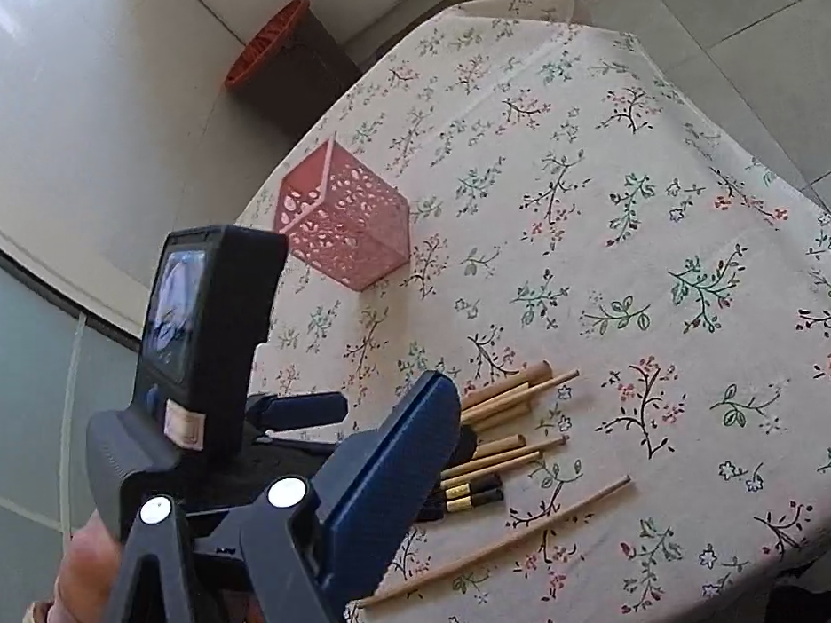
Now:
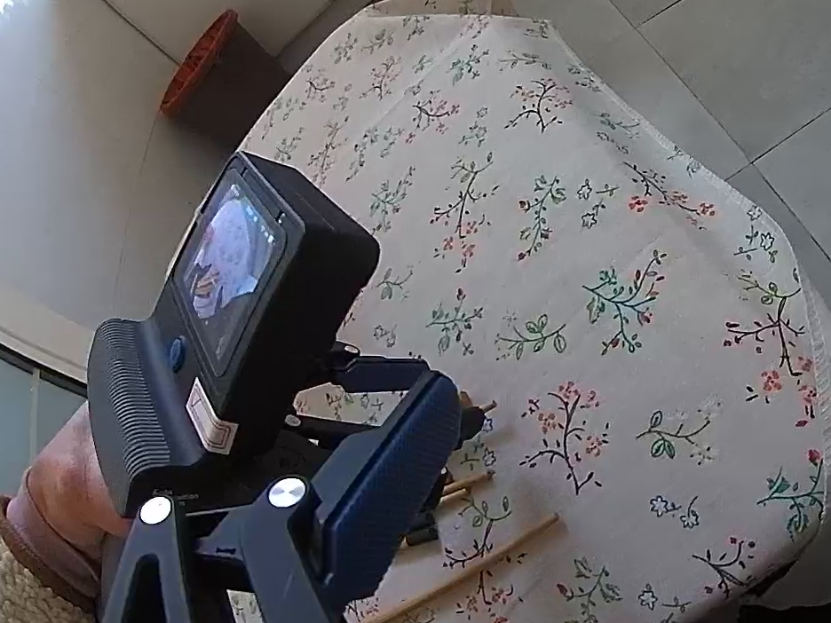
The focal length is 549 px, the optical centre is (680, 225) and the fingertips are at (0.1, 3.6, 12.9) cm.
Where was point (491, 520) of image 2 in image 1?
[561, 482]
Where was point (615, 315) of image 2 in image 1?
[698, 299]
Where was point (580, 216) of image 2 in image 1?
[668, 210]
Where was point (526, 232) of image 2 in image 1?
[616, 222]
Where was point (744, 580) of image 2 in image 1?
[799, 543]
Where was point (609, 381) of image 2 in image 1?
[688, 356]
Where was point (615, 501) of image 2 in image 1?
[686, 465]
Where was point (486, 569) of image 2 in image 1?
[550, 528]
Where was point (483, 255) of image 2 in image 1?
[571, 240]
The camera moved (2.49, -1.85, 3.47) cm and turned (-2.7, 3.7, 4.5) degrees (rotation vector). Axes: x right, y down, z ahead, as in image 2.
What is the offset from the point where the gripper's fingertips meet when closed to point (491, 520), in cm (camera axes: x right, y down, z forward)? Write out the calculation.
In image 1: (561, 482)
Lens distortion: too large to triangulate
Estimated depth ≈ 24.1 cm
Right of the camera ≈ -9.8 cm
Down from the camera ≈ 15.3 cm
From the fingertips = (right, down, depth) − fingertips = (-9.8, 15.3, 24.1) − (0.1, 3.6, 12.9) = (-9.9, 11.7, 11.2) cm
Would closing now pinch that exact spot? no
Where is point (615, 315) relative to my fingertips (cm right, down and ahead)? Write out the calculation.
In image 1: (698, 299)
Lens distortion: small
With the camera's turn undone = (698, 299) rotated by (2.7, -3.7, -4.5) degrees = (667, 273)
Disparity in x = 667 − 615 = 52 px
Pixels from centre = 667 − 680 = -13 px
Depth = (focal length × move right − pixels from centre × move ahead) / disparity = (549 × 2.49 − (-13) × 3.47) / 52 = (1367.01 − (-45.11)) / 52 = 1412.12 / 52 = 27.2 cm
Right of the camera = (x − centre x) × depth / focal length = (615 − 680) × 27.2 / 549 = -3.2 cm
Down from the camera = (y − centre y) × depth / focal length = (315 − 225) × 27.2 / 549 = 4.5 cm
From the fingertips = (right, down, depth) − fingertips = (-3.2, 4.5, 27.2) − (0.1, 3.6, 12.9) = (-3.3, 0.9, 14.3) cm
Would closing now pinch that exact spot? no
